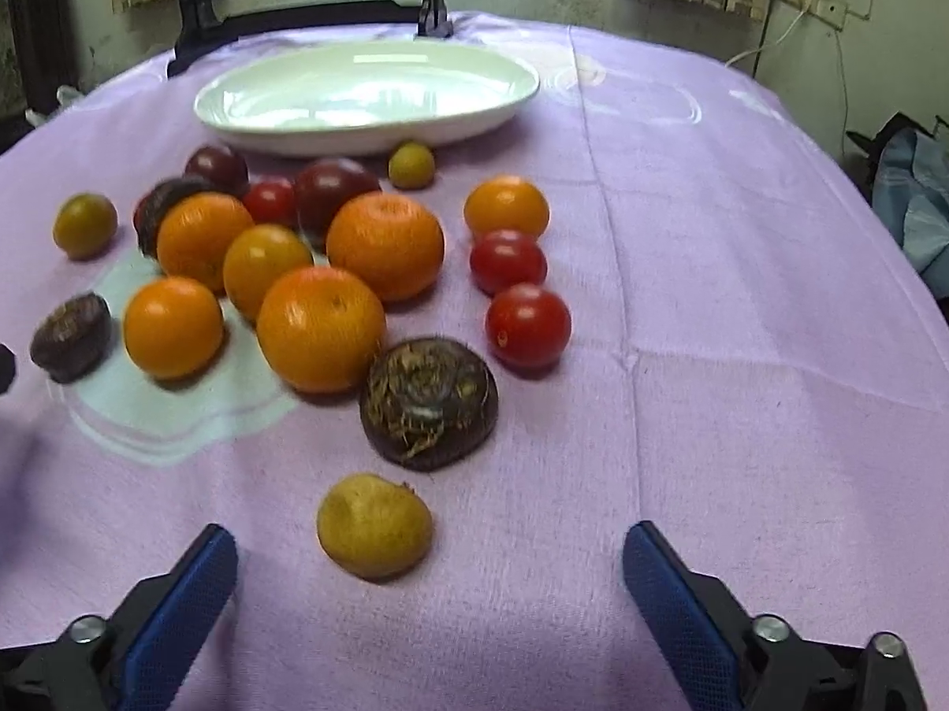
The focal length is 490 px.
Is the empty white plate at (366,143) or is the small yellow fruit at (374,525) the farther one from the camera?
the empty white plate
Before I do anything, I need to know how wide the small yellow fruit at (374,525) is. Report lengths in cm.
2.9 cm
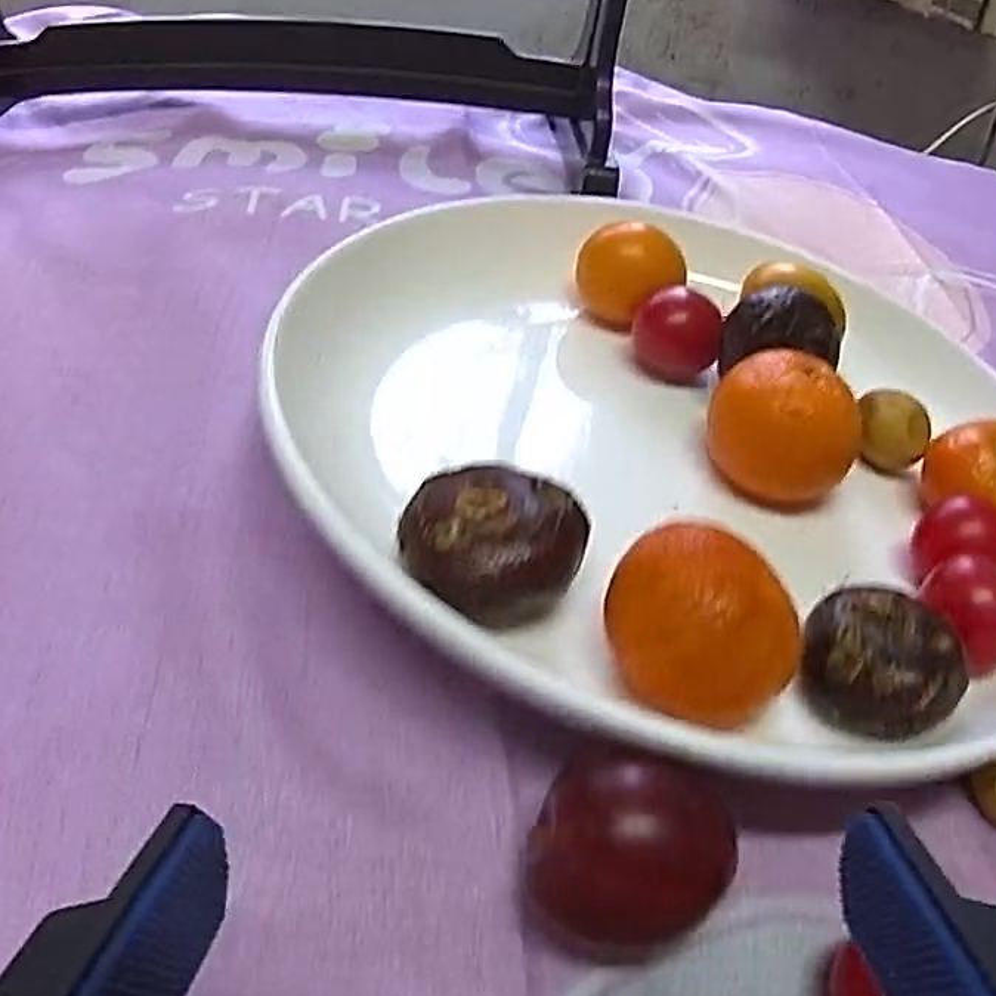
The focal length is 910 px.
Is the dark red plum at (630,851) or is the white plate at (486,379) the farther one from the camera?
the white plate
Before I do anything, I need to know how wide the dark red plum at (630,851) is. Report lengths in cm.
3.7 cm
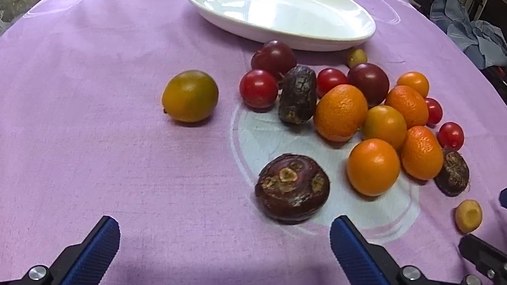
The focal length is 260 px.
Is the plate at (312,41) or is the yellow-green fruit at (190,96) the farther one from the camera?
the plate
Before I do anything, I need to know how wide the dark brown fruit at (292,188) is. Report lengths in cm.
4.2 cm
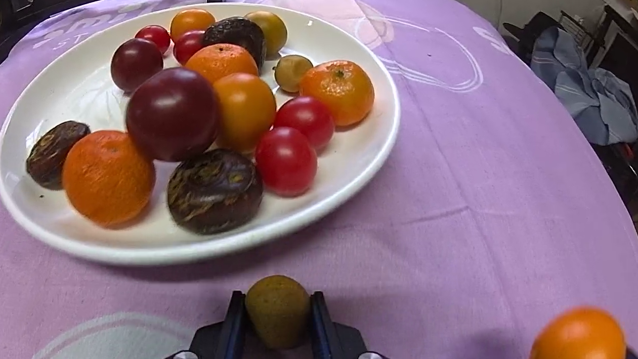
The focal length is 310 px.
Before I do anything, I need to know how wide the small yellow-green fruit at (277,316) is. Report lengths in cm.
2.3 cm
